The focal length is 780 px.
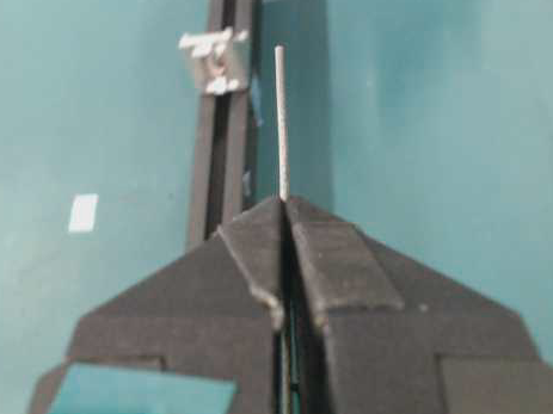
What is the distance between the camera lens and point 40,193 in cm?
33.0

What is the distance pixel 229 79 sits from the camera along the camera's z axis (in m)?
0.290

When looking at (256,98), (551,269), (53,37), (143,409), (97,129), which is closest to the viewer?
(143,409)

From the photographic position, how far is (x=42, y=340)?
289 mm

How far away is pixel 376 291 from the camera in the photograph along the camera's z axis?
0.093 m

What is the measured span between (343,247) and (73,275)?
0.213 meters

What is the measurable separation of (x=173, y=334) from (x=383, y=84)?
263 mm

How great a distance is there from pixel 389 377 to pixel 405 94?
0.259 metres

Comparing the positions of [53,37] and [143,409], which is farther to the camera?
[53,37]

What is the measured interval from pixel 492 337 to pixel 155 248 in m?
0.232

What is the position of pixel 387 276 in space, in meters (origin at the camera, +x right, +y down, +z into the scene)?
(0.014, 0.009, 0.099)

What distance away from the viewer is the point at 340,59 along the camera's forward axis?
13.44 inches

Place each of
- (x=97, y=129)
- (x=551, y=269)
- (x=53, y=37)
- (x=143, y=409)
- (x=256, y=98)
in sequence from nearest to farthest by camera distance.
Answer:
(x=143, y=409) < (x=551, y=269) < (x=256, y=98) < (x=97, y=129) < (x=53, y=37)

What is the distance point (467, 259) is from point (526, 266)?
2.0 cm

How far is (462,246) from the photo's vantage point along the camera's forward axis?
28.1 cm

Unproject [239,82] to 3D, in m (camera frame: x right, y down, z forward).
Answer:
(-0.014, -0.047, 0.291)

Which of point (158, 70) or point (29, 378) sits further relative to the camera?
point (158, 70)

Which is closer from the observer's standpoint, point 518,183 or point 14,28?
point 518,183

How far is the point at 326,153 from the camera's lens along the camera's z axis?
31.5 centimetres

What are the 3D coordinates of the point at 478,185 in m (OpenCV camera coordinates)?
(0.076, -0.008, 0.293)

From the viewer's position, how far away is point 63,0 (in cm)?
39.9

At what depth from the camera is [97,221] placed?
31.6 cm

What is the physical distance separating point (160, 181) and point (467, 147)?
0.124 m
